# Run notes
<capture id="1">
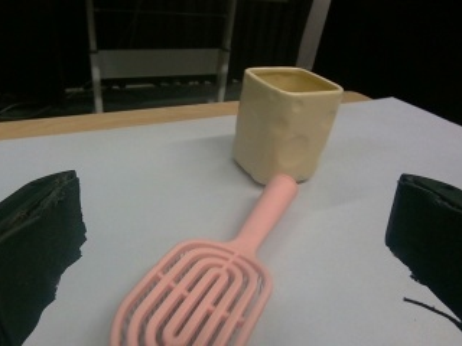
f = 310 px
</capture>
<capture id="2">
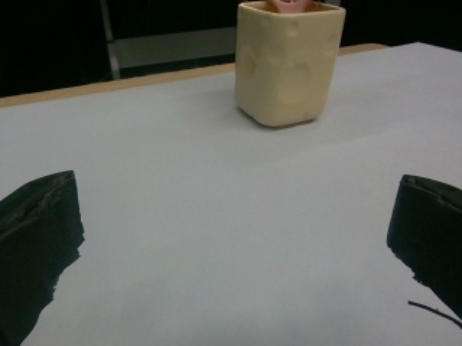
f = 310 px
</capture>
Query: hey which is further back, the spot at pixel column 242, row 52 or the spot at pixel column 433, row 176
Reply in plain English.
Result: The spot at pixel column 242, row 52.
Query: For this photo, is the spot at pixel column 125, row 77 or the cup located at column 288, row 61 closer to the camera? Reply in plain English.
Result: Closer: the cup located at column 288, row 61
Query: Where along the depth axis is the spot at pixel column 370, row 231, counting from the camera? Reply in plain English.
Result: About 22.2cm from the camera.
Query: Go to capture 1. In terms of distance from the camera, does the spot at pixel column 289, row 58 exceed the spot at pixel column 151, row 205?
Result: Yes
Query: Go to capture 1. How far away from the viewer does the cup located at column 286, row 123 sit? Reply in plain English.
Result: 30.5cm, roughly.
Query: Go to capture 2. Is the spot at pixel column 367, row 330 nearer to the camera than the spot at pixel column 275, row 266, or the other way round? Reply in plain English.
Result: I'd say the spot at pixel column 367, row 330.
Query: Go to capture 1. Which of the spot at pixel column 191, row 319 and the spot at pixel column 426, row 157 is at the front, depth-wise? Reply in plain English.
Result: The nearer one is the spot at pixel column 191, row 319.
